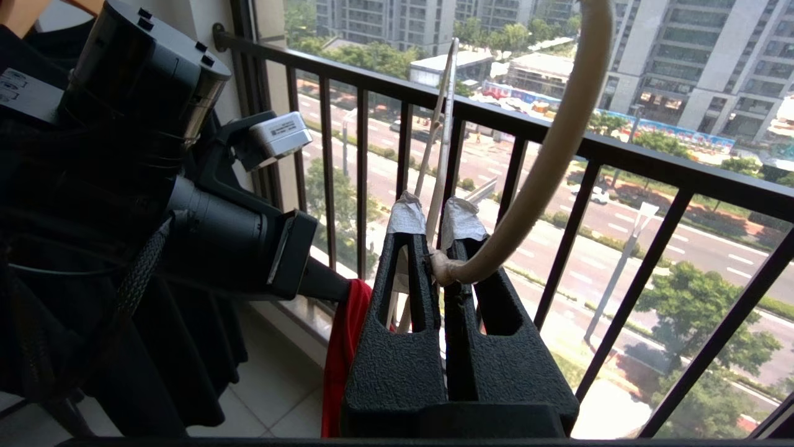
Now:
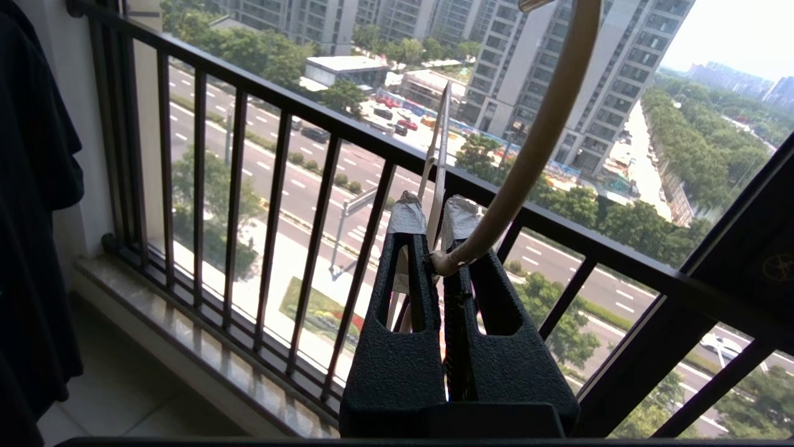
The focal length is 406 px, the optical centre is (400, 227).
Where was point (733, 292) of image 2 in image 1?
out of view
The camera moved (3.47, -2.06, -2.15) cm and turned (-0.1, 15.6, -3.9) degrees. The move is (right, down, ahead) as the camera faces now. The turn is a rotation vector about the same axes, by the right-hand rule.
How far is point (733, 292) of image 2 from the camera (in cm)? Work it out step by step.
Same point in image 1: out of view, so can't triangulate
Estimated depth ~ 49.4 cm
